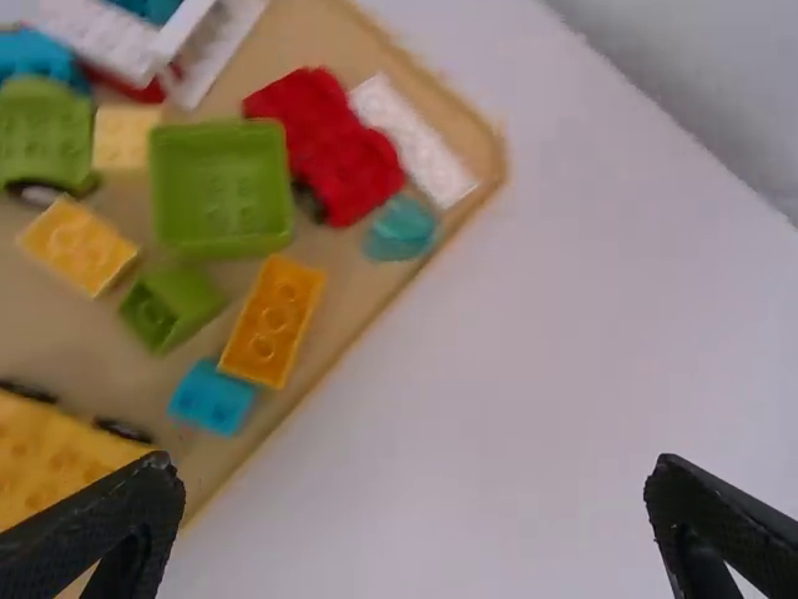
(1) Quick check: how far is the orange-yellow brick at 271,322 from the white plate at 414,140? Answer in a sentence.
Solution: The distance separating the orange-yellow brick at 271,322 and the white plate at 414,140 is roughly 14.4 centimetres.
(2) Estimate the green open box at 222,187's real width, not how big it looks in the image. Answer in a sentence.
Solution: The width across the green open box at 222,187 works out to 6.5 centimetres.
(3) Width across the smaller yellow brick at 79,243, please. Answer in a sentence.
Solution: The physical width of the smaller yellow brick at 79,243 comes out to 3.5 centimetres.
